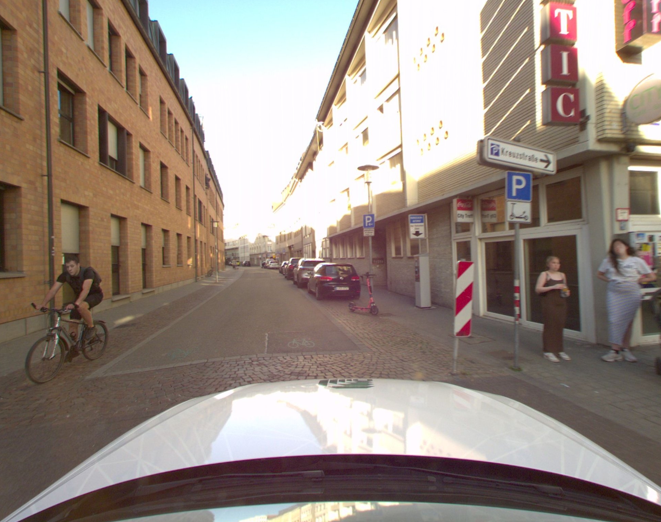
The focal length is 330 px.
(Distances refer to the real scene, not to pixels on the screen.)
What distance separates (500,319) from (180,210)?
2091cm

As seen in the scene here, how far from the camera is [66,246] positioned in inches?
409

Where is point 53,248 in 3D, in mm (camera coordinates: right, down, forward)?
(-7316, -326, 8999)

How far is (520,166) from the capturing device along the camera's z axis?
4681mm

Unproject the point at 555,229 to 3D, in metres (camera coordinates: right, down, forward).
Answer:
(4.31, -0.60, 6.18)

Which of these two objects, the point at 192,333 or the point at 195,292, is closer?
the point at 192,333

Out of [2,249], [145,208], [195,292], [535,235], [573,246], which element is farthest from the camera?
[195,292]

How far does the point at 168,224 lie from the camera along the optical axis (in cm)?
1966

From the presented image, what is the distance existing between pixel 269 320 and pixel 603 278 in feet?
22.8

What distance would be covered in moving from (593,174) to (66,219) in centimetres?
1343

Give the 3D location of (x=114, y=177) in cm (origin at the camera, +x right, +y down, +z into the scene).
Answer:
(-833, -319, 1300)

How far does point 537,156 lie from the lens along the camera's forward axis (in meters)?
4.82

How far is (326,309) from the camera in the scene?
10.4m

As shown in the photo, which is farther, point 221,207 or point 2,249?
point 221,207

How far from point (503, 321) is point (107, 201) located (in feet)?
44.6

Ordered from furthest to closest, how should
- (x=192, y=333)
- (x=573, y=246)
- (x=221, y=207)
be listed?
1. (x=221, y=207)
2. (x=192, y=333)
3. (x=573, y=246)

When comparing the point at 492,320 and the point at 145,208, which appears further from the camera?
the point at 145,208

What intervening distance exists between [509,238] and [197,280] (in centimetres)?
2421

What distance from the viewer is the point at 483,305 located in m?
8.33

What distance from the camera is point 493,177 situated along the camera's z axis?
24.4 ft

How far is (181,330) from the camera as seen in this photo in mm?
7940

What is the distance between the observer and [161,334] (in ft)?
25.2

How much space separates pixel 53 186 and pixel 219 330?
243 inches
